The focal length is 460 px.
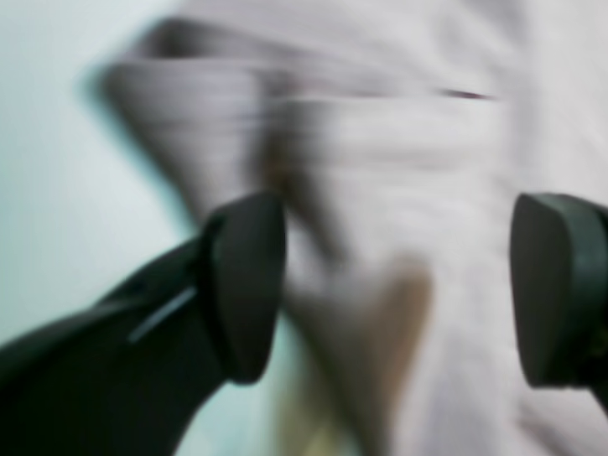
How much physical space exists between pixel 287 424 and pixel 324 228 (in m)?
0.064

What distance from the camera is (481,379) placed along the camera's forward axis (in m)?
0.172

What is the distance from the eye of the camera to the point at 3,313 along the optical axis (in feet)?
0.414

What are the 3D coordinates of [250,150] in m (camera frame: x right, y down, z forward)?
(-0.016, -0.024, 0.152)

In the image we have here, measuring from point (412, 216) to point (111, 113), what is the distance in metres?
0.100

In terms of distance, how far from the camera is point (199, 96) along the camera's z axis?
0.149 m

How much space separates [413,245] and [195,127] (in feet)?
0.274

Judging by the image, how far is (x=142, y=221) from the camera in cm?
14.0

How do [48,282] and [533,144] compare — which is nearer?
[48,282]

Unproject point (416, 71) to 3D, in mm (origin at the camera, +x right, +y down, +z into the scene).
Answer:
(45, -62, 178)

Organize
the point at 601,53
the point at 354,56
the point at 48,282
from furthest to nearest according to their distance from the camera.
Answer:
the point at 601,53
the point at 354,56
the point at 48,282

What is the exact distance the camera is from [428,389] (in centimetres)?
16.2

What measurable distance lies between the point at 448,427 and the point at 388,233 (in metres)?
0.078

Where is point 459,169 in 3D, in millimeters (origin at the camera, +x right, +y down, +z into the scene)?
(64, -24, 181)

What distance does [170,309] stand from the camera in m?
0.077

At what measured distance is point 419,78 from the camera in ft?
0.586

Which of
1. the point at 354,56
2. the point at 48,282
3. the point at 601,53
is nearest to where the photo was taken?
the point at 48,282

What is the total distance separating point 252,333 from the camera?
93mm

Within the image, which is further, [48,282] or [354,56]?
[354,56]

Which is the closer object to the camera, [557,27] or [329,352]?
[329,352]

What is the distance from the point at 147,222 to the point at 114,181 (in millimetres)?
14

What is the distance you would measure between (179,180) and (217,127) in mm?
20

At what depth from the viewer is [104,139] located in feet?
0.458
